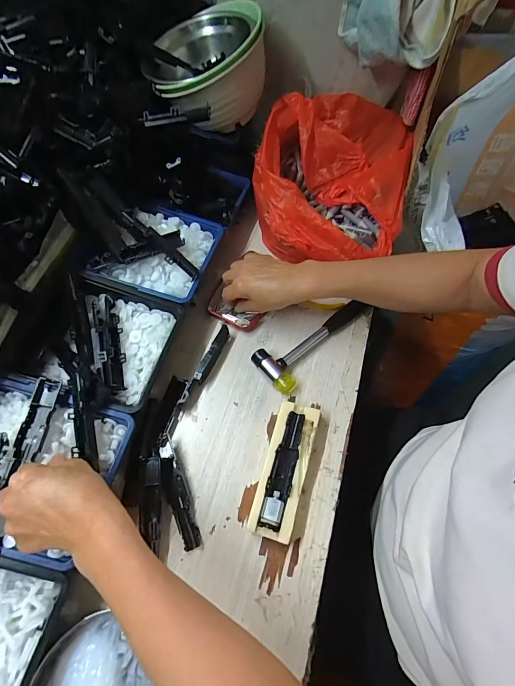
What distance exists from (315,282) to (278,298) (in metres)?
0.046

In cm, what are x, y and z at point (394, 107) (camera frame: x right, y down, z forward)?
(21.1, -36.2, 53.3)

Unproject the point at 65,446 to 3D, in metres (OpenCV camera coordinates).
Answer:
(-0.195, 0.106, 0.352)

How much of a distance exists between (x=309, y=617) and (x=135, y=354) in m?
0.325

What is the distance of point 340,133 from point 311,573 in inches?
21.45

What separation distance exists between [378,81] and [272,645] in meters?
0.659

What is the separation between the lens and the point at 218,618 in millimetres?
235

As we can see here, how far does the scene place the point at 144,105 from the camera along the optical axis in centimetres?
43.0

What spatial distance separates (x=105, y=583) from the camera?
0.240 m

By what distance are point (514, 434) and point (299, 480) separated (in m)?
0.192

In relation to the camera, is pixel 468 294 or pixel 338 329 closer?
pixel 468 294

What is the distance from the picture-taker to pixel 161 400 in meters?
0.422

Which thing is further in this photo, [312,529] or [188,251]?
[188,251]

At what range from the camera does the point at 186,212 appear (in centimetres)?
48.9

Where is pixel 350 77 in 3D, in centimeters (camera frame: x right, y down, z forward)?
(13.9, -39.5, 51.5)

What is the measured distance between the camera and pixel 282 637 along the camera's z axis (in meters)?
0.315

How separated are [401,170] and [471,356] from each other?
0.434 metres

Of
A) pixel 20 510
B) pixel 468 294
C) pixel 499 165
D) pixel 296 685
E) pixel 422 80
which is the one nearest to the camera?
pixel 296 685

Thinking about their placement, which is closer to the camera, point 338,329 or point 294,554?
point 294,554

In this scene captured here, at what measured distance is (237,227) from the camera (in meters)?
0.553

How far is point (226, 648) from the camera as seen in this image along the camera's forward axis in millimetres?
219

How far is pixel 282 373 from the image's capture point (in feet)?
1.369

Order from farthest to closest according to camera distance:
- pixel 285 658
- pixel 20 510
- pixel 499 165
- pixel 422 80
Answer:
pixel 499 165, pixel 422 80, pixel 285 658, pixel 20 510
